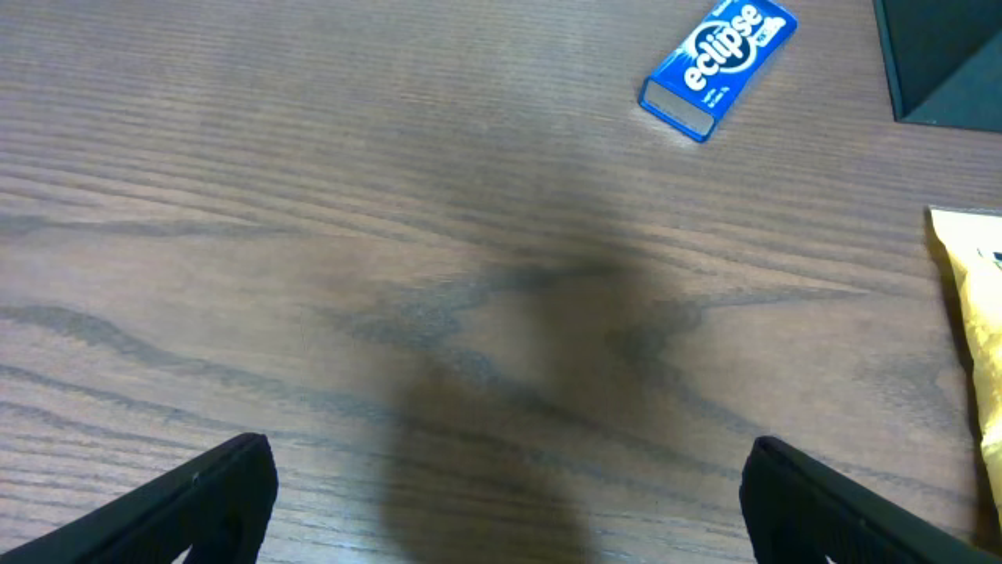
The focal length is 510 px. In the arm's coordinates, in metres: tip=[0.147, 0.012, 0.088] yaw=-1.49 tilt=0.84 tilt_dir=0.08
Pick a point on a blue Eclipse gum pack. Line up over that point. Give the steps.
Blue Eclipse gum pack: at (691, 91)
Spot straight below the gripper: (501, 475)
Gap right in the picture ≈ 0.082 m
Gap up in the picture ≈ 0.160 m
Picture right, in the arm's axes = (cos(yaw), sin(yaw)) = (cos(-1.49), sin(-1.49)) = (0.081, -0.997)
Picture up, in the arm's axes = (-sin(yaw), cos(yaw)) = (0.997, 0.081)
Move = gap right × picture right + gap up × picture up = 0.082 × (0.081, -0.997) + 0.160 × (0.997, 0.081) = (0.166, -0.069) m
Target = tip + move = (0.147, 0.012) + (0.166, -0.069) = (0.313, -0.057) m
Distance to move = √(0.166² + (-0.069)²) = 0.180 m
Lined up already (within 0.02 m)? 0.180 ≥ 0.02, so no
